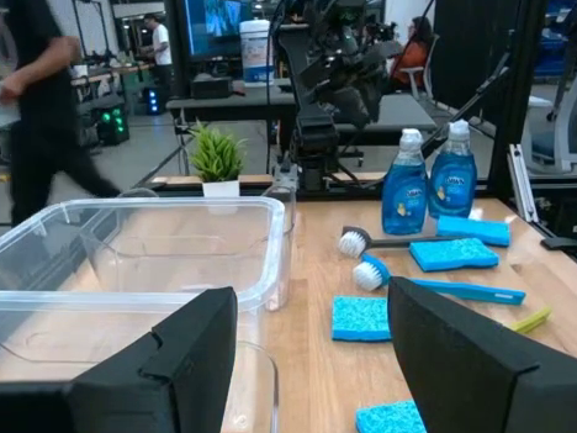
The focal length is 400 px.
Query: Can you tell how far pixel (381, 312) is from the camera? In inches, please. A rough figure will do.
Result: Roughly 18 in
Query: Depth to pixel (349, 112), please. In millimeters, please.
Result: Roughly 659 mm
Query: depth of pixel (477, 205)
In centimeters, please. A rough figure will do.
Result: Roughly 76 cm
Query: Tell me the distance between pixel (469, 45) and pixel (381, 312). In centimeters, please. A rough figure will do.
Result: Roughly 412 cm
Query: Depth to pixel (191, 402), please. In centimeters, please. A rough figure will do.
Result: Roughly 7 cm
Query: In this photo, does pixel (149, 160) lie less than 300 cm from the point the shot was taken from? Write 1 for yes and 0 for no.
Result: 0
